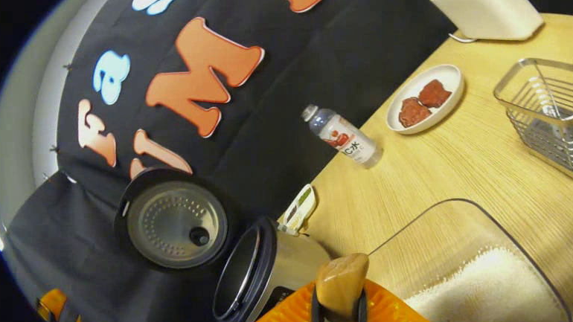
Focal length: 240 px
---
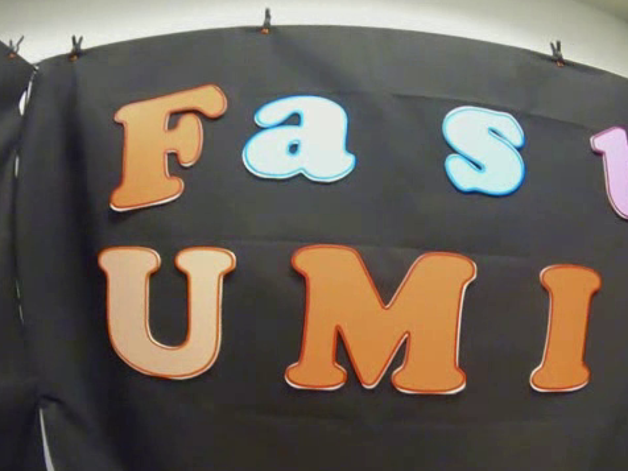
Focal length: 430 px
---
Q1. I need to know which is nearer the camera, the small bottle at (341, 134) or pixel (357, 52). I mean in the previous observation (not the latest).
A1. The small bottle at (341, 134)

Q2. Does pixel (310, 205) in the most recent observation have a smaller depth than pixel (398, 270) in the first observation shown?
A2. Nope

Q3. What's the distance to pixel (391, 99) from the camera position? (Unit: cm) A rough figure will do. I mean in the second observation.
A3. 89 cm

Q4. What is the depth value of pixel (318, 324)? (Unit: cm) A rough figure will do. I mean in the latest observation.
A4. 78 cm

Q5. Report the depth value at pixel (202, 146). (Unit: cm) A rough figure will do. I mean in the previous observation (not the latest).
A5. 81 cm

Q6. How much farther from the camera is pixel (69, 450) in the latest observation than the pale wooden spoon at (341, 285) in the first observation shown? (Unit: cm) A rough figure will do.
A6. 67 cm

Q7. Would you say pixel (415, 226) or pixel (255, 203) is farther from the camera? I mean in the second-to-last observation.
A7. Pixel (255, 203)

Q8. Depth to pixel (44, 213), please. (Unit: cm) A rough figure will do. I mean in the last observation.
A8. 87 cm

